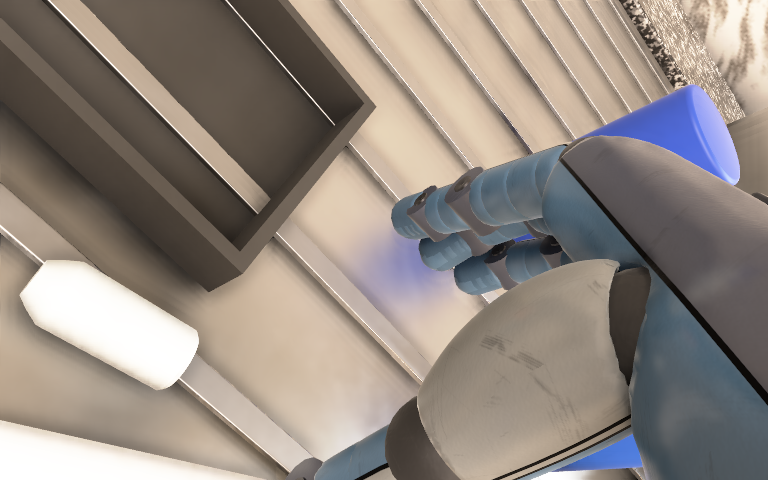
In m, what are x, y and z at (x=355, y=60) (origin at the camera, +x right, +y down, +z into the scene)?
(-0.017, -0.108, 0.353)

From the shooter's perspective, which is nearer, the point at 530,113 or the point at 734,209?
the point at 734,209

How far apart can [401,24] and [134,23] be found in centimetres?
19.7

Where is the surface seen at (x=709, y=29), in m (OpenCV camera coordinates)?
(0.531, -0.343, 0.956)

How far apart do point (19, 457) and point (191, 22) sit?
0.645ft

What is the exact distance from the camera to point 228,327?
0.24 m

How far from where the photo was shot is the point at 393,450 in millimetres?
93

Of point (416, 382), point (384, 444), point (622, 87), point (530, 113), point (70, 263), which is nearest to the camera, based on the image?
point (384, 444)

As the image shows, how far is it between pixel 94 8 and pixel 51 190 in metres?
0.08

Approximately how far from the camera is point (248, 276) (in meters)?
0.25

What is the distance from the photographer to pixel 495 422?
8.1 cm

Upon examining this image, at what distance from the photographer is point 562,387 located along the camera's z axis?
76mm

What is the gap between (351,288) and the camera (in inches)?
11.17

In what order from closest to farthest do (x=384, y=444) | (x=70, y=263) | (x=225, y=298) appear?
(x=384, y=444) → (x=70, y=263) → (x=225, y=298)

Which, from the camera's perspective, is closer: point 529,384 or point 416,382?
point 529,384

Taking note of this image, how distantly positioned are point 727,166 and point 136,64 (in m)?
0.29

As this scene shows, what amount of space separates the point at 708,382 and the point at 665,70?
86.7 cm

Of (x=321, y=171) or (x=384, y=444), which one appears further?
(x=321, y=171)

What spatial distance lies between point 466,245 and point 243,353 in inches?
4.36

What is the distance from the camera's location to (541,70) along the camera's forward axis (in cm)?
53.4

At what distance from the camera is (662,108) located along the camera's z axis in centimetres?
31.5

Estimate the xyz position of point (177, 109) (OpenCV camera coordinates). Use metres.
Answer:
(-0.088, -0.055, 0.249)

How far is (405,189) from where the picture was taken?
0.34 metres
